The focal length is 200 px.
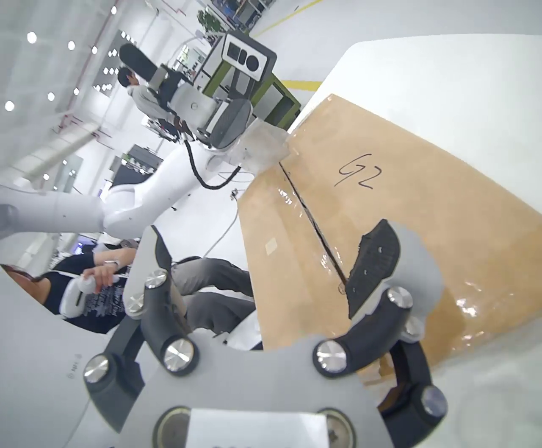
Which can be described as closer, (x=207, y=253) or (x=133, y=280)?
(x=133, y=280)

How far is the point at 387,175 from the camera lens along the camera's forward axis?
0.575 ft

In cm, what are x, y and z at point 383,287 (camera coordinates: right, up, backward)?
(4.3, -2.4, -6.8)

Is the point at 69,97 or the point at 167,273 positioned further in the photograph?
the point at 69,97

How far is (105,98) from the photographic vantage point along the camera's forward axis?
5.174 metres

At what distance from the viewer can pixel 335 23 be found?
200.0 cm

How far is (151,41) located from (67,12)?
6.218ft

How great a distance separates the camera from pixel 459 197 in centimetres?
12.7

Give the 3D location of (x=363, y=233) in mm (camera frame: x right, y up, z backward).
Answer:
(90, -13, -174)

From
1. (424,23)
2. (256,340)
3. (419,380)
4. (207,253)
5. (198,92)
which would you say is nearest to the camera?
(419,380)

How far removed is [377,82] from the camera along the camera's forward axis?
433mm

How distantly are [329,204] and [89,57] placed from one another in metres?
7.603

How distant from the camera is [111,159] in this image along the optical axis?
524.4 cm

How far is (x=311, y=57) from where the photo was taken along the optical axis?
6.866 ft

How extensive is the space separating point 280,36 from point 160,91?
4129 millimetres

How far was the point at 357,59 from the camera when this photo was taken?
521 millimetres

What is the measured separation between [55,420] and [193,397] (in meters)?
0.410

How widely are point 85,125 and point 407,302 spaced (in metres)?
7.418

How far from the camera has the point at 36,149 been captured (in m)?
4.355

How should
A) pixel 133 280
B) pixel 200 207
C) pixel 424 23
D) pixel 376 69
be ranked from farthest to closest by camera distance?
1. pixel 200 207
2. pixel 424 23
3. pixel 376 69
4. pixel 133 280

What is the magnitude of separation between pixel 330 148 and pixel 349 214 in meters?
0.096

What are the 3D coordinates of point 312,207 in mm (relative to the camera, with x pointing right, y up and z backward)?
(59, 12, -232)
